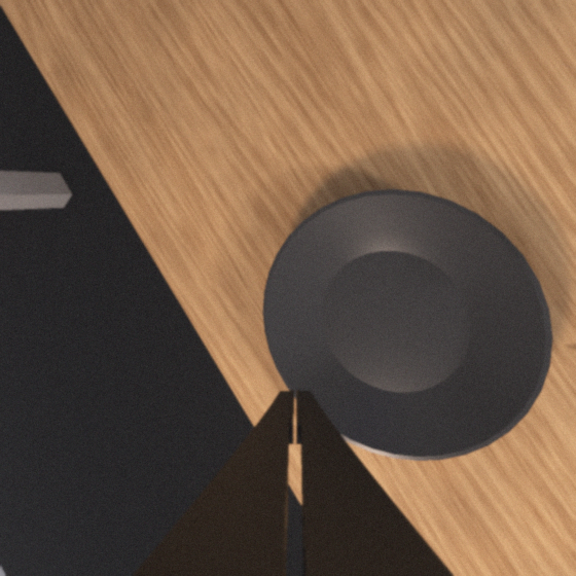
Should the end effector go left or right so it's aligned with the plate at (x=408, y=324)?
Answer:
right
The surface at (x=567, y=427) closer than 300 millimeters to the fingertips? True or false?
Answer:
true
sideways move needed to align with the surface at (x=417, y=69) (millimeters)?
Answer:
right: 70 millimeters
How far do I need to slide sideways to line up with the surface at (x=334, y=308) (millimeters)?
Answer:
right: 29 millimeters
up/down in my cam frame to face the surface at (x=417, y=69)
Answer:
up
